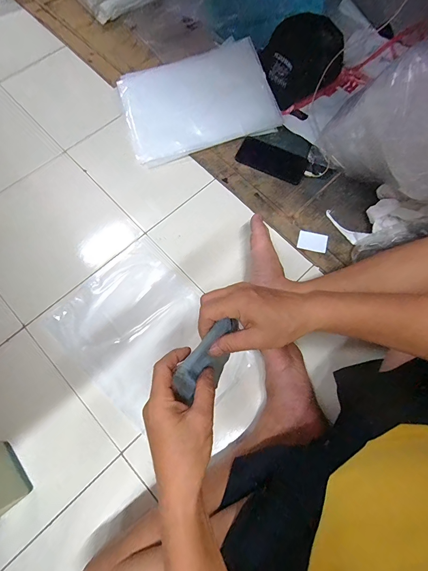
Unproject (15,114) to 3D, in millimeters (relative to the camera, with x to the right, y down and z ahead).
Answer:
(-463, -400, 706)

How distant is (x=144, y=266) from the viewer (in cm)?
63.1

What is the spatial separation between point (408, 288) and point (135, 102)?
0.750 metres

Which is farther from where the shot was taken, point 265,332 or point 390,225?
point 390,225

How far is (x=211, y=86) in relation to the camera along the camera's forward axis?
77.4cm

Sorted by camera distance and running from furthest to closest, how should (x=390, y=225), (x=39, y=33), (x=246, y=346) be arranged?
1. (x=39, y=33)
2. (x=390, y=225)
3. (x=246, y=346)

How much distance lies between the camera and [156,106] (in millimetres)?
758

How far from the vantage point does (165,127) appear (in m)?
0.754

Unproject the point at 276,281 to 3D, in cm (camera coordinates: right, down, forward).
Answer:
(11.1, -0.7, 53.8)

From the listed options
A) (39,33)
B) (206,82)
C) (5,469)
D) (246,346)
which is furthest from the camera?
(39,33)

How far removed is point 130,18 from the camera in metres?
0.844

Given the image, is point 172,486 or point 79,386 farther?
point 79,386

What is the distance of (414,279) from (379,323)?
0.715ft

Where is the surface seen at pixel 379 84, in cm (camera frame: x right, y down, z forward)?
(29.8, -35.9, 54.2)

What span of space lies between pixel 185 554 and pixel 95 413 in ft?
1.117

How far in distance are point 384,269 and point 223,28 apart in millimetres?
863

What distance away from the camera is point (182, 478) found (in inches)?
10.70

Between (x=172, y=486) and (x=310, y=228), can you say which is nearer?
(x=172, y=486)

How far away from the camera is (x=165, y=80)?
77.5 centimetres

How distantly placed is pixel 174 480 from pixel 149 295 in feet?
1.288

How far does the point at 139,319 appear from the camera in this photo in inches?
23.96

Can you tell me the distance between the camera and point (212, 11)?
0.920m

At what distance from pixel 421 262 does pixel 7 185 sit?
864 millimetres
